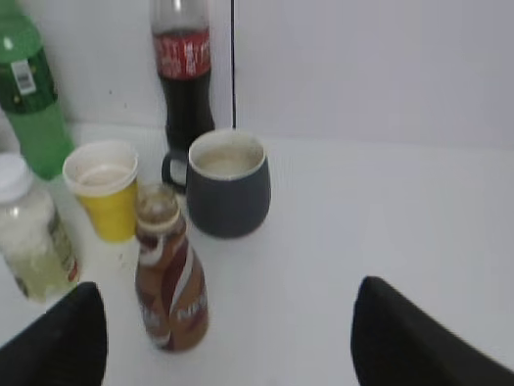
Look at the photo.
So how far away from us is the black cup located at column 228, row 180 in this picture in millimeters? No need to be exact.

About 439 mm.

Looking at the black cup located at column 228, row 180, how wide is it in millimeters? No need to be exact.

The black cup located at column 228, row 180: about 81 mm.

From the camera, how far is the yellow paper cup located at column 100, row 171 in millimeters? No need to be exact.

I'd estimate 483 mm.

